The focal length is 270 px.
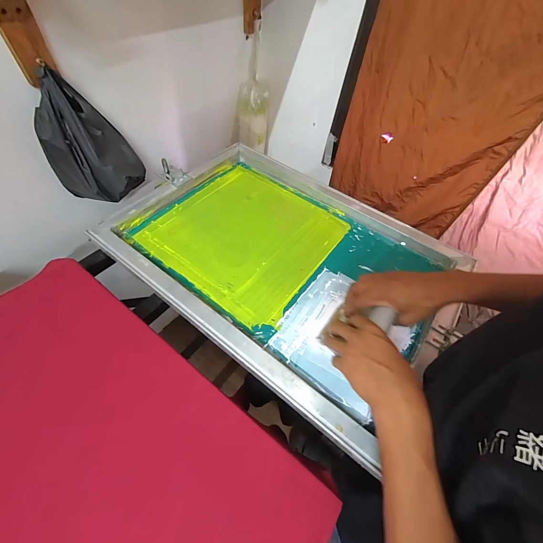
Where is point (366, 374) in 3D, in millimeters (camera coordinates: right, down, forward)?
(106, 115, 300)

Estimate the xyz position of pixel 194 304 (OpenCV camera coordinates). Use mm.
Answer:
(-132, 56, 459)

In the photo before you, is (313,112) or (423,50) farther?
(313,112)

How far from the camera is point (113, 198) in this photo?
0.613 metres

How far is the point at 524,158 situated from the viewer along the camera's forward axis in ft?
1.782

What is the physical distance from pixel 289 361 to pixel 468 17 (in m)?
0.675

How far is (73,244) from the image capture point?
2.384ft

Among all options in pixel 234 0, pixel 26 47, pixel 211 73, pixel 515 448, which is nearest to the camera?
pixel 515 448

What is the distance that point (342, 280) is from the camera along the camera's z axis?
541 millimetres

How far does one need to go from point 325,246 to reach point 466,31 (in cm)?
45.8

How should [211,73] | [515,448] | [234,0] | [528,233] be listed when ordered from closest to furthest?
[515,448]
[528,233]
[234,0]
[211,73]

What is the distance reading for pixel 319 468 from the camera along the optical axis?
0.374 meters

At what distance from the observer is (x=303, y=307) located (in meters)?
0.499

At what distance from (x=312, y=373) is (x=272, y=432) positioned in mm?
102

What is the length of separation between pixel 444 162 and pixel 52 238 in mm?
985

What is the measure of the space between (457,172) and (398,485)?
66.6 cm

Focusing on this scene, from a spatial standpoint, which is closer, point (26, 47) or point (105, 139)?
point (26, 47)

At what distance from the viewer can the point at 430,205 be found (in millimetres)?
716

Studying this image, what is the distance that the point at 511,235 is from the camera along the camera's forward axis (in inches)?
24.12

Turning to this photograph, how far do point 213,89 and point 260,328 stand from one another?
744 millimetres

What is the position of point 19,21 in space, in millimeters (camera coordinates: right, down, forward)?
(-372, -370, 397)

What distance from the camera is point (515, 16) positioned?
0.429 m
